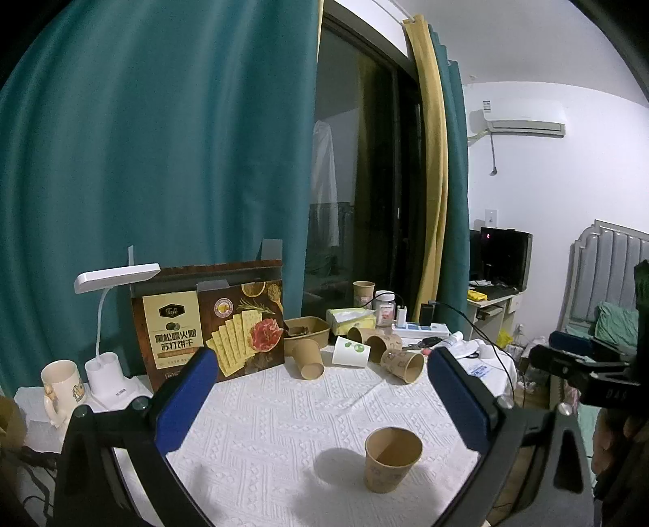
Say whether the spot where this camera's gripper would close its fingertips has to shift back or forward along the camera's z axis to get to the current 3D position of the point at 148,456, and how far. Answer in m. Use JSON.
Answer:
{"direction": "back", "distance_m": 0.086}

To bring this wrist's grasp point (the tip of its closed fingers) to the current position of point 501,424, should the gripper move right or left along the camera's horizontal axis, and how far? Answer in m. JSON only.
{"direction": "right", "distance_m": 0.057}

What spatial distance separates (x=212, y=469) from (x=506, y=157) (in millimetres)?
2656

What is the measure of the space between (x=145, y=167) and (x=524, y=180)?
2500 mm

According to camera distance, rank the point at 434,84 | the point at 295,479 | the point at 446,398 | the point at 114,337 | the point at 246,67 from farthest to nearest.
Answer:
the point at 434,84 → the point at 246,67 → the point at 114,337 → the point at 295,479 → the point at 446,398

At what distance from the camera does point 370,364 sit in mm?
604

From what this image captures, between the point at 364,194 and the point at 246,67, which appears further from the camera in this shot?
the point at 364,194

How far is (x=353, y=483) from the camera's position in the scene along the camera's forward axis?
26.0 centimetres

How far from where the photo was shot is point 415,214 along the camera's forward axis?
1.22 m

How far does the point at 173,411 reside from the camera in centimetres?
6.5

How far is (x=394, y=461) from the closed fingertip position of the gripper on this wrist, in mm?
287

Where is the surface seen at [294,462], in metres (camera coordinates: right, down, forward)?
(-0.042, 0.283, 0.300)

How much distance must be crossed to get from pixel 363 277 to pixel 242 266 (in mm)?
1055

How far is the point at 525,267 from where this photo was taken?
142.5cm

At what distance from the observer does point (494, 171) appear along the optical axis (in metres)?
1.73

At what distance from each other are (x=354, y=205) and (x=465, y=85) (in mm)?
1956

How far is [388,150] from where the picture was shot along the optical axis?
1.25 metres

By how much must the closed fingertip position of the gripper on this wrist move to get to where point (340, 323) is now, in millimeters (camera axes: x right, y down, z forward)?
(53, 96, 544)

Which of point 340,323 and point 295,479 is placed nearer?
point 295,479

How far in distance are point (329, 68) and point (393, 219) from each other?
975 mm

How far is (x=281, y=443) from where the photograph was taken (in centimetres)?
33.8

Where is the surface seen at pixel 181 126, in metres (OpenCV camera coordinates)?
(-0.317, -0.340, 0.423)

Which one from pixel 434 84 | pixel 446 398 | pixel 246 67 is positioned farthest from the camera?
pixel 434 84

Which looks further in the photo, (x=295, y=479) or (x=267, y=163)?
(x=267, y=163)

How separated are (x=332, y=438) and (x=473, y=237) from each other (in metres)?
1.84

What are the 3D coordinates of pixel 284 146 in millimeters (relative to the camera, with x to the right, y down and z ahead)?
(-95, -327, 563)

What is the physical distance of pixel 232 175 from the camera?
56.6 centimetres
